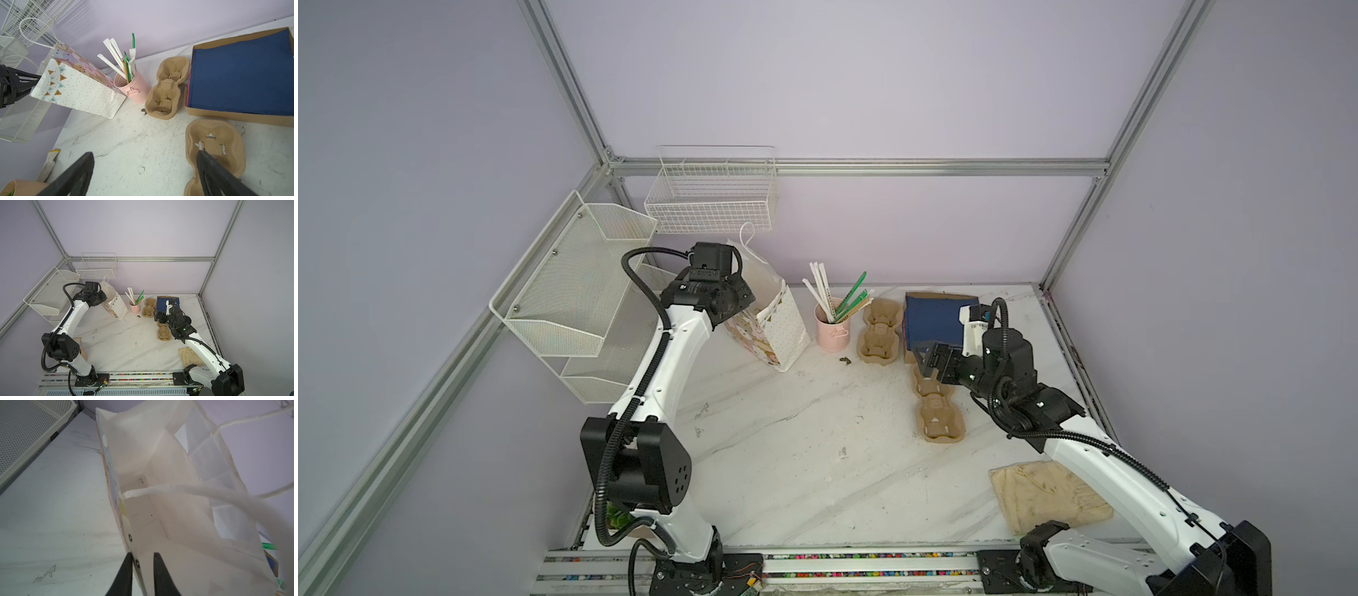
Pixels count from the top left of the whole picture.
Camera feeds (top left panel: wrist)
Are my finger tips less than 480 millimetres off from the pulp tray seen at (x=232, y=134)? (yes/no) Yes.
